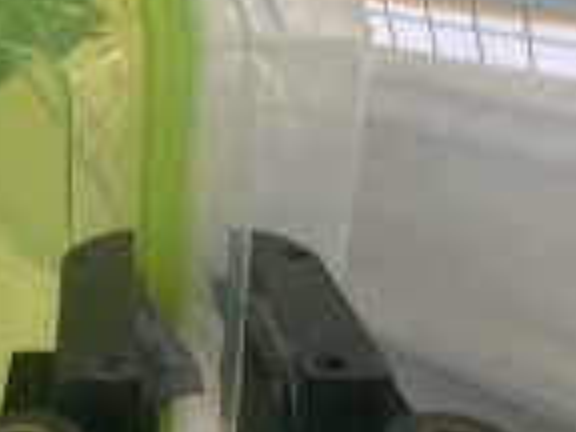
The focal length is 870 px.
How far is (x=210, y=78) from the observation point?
0.09 m

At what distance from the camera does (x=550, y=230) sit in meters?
0.38

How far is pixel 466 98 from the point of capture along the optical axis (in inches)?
17.43

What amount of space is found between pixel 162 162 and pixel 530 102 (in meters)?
0.36

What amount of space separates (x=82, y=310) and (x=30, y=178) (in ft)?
0.30

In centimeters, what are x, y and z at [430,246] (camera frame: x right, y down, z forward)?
(5.8, 1.3, 39.1)

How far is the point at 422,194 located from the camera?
41.2 cm

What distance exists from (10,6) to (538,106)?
0.31 meters

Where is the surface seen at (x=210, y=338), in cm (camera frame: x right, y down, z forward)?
(-0.9, 1.4, 9.6)

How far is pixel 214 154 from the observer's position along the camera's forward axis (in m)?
0.09

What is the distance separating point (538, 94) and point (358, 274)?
0.12 meters

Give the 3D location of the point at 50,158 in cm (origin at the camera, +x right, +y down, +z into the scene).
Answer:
(-4.6, -1.1, 16.3)

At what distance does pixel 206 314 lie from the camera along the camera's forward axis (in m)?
0.10

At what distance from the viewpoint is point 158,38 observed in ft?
0.30

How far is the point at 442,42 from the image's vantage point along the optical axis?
0.47 m

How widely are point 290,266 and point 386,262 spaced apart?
29.8 centimetres

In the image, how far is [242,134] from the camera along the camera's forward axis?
95 millimetres
